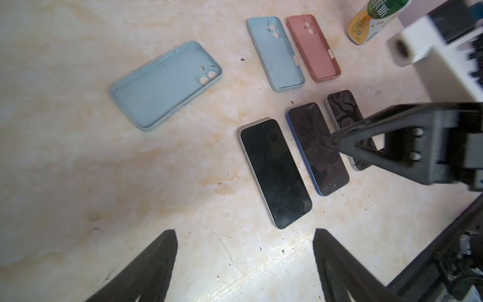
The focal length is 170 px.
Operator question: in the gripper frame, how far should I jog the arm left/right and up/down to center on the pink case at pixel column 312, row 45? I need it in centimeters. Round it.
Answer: 15 cm to the right, 10 cm up.
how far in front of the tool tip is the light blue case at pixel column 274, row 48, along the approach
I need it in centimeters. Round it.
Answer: Approx. 31 cm.
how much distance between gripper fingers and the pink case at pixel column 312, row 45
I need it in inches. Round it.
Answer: Approx. 15 in.
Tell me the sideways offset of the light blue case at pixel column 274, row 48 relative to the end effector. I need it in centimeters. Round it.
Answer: 6 cm to the right.
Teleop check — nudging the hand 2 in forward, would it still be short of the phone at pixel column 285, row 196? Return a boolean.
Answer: True
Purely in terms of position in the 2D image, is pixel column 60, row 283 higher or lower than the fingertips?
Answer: Lower.
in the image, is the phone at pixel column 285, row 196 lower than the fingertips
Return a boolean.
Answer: False.
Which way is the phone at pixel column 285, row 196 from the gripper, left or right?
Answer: Right.
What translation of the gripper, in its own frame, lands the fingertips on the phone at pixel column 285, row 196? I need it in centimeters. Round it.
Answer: 6 cm to the right, 9 cm down, 13 cm forward.
